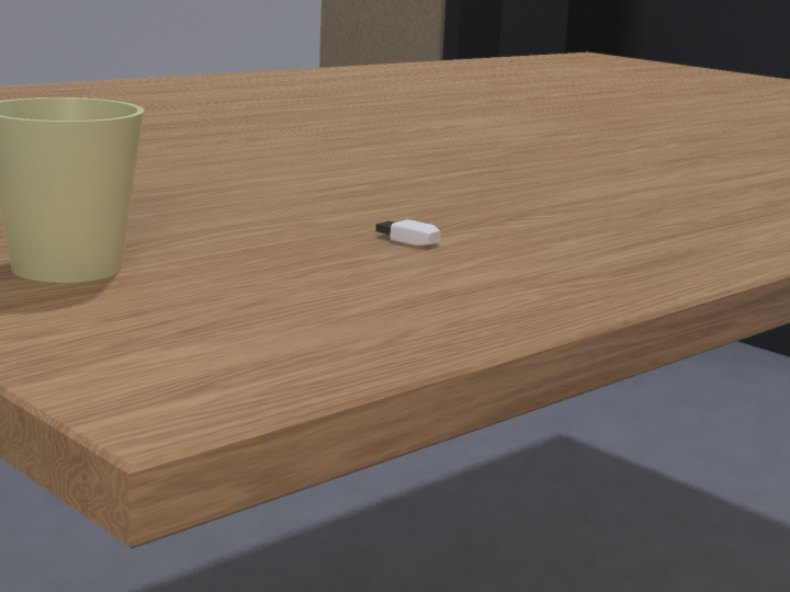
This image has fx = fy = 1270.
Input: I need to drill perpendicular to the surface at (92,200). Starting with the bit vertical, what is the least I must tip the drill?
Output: 82°
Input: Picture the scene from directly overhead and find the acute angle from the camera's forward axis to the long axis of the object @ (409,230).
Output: 54°
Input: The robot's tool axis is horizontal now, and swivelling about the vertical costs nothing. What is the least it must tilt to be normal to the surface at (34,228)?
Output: 8°
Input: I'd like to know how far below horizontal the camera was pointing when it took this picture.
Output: 17°
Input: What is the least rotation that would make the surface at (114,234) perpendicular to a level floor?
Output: 8°
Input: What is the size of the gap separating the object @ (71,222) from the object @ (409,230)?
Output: 14.7cm
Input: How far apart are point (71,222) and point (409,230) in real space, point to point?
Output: 19.0cm
